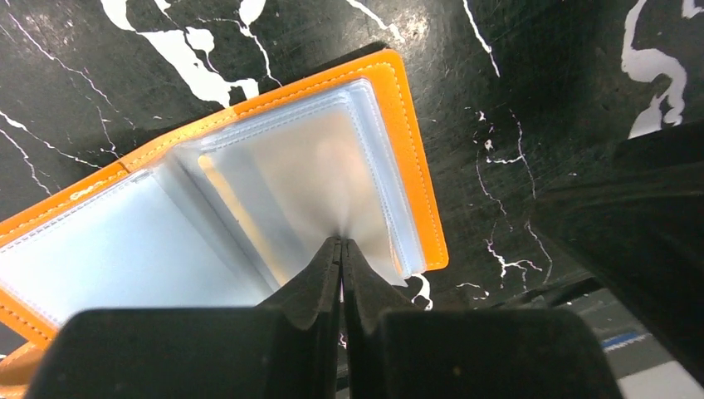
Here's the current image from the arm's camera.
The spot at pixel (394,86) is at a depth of 12 cm.
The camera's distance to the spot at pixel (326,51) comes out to 12 cm.
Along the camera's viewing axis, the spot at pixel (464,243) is 17 cm out.
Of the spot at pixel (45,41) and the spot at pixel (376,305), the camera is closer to the spot at pixel (376,305).
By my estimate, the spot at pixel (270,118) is 12 cm from the camera.
